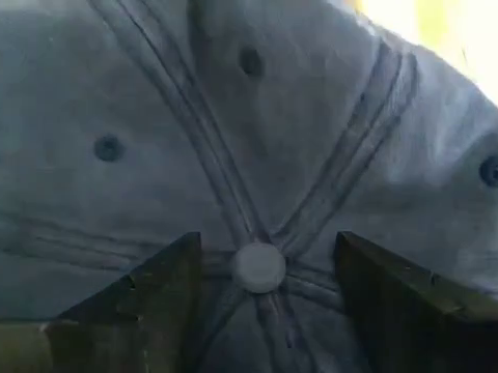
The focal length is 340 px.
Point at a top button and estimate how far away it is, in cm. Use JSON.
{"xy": [259, 262], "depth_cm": 9.7}
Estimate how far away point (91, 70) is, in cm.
11.3
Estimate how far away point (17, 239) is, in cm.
10.1
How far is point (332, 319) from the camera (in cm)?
9.3
